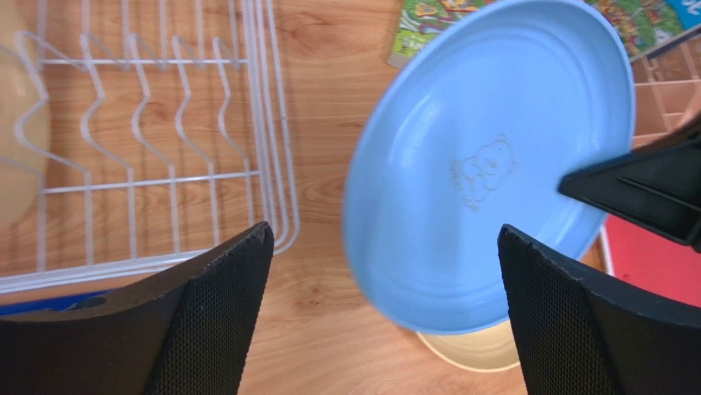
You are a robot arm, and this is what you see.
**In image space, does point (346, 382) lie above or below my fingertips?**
In the frame, point (346, 382) is below the fingertips.

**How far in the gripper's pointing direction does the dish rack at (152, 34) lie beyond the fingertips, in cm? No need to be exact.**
Around 26 centimetres to go.

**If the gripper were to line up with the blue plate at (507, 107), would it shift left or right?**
right

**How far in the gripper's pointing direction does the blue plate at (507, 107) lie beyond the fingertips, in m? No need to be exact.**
0.09 metres along the approach axis.

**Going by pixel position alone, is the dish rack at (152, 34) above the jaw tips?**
Yes.

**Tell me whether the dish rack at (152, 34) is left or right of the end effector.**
My answer: left.

